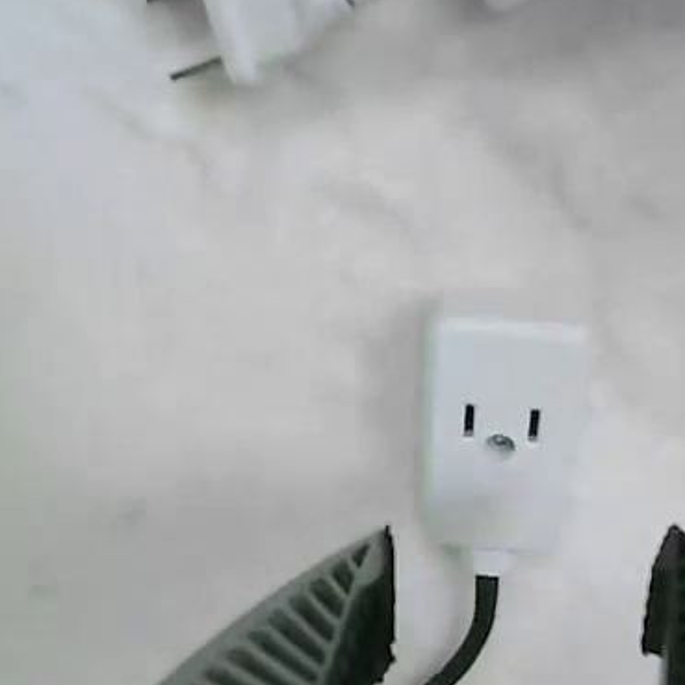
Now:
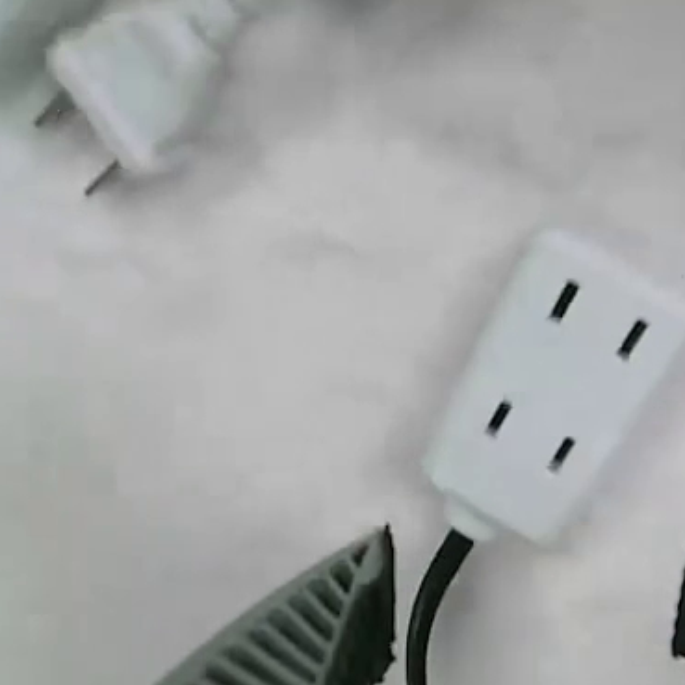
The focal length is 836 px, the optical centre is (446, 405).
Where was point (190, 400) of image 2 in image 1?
[196, 298]
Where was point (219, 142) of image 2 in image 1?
[312, 80]
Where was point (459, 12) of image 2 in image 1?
[560, 50]
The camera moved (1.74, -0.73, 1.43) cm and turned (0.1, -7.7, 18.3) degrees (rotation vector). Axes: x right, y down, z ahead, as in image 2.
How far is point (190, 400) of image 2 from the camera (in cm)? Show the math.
Match in image 1: (196, 298)
Lens distortion: small
Without the rotation = (196, 298) rotated by (-0.1, 7.7, -18.3) degrees = (293, 367)
Disparity in x = 293 - 190 = 103 px
Pixels from centre = 293 - 446 = -153 px
Depth = (focal length · move right - pixels from centre · move ahead) / disparity = (836 · 1.74 - (-153) · 1.43) / 103 = (1454.64 - (-218.79)) / 103 = 1673.43 / 103 = 16.2 cm
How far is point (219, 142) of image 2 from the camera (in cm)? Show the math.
Match in image 1: (312, 80)
Lens distortion: small
Without the rotation = (312, 80) rotated by (-0.1, 7.7, -18.3) degrees = (331, 128)
Disparity in x = 331 - 219 = 112 px
Pixels from centre = 331 - 446 = -115 px
Depth = (focal length · move right - pixels from centre · move ahead) / disparity = (836 · 1.74 - (-115) · 1.43) / 112 = (1454.64 - (-164.45)) / 112 = 1619.09 / 112 = 14.5 cm
